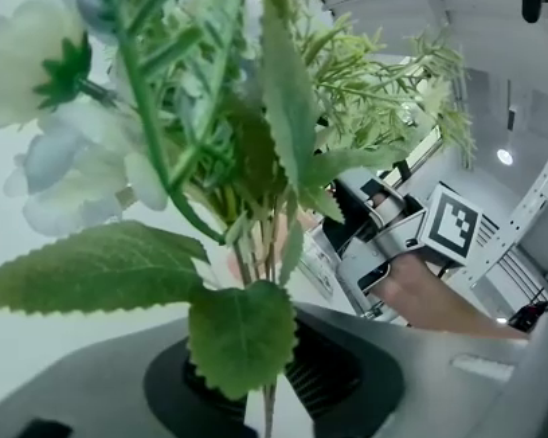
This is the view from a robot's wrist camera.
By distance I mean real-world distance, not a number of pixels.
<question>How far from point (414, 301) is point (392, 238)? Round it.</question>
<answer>approximately 9 cm</answer>
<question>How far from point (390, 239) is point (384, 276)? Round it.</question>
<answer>approximately 4 cm</answer>
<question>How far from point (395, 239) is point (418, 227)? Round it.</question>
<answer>approximately 3 cm</answer>
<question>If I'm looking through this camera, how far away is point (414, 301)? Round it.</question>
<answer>approximately 21 cm</answer>
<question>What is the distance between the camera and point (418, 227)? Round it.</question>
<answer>approximately 19 cm</answer>
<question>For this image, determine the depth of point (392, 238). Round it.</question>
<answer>approximately 21 cm</answer>
